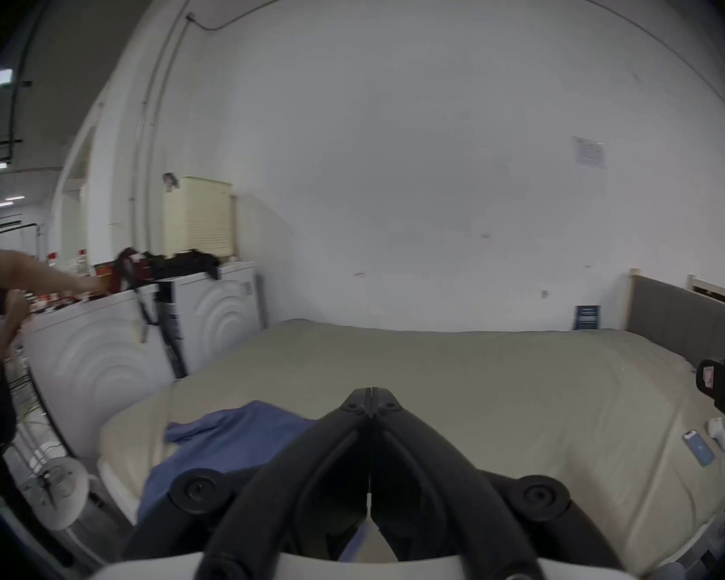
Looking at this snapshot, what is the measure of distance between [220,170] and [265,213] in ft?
1.747

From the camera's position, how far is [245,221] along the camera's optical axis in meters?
1.398

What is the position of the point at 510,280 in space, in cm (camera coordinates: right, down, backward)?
(72.8, -4.7, -107.0)

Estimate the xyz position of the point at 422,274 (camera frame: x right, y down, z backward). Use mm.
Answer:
(296, -78, -1182)

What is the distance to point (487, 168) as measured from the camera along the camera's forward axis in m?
0.996

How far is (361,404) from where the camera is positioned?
9.4 cm

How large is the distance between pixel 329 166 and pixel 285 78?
30.42 inches

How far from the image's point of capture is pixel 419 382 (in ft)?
2.336

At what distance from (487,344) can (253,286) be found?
3.987 feet

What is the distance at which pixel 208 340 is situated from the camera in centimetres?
96.1

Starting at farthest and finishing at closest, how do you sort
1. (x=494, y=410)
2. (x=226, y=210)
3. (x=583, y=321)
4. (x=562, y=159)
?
(x=226, y=210) > (x=583, y=321) > (x=562, y=159) > (x=494, y=410)

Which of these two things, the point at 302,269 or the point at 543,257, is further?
the point at 302,269

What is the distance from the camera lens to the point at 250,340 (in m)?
1.041

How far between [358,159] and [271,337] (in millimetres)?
976

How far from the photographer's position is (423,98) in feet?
3.266

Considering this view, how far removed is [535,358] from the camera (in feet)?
2.484

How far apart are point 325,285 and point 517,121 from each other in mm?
1361

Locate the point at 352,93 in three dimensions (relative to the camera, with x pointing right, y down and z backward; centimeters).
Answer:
(-6.8, -108.1, -107.9)

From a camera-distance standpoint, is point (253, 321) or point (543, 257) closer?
point (543, 257)

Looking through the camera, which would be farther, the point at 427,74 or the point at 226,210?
the point at 226,210

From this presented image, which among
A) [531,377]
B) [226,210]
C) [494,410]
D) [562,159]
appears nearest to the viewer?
[494,410]

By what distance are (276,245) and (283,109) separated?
33.63 inches

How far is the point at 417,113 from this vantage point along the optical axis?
1.025 meters
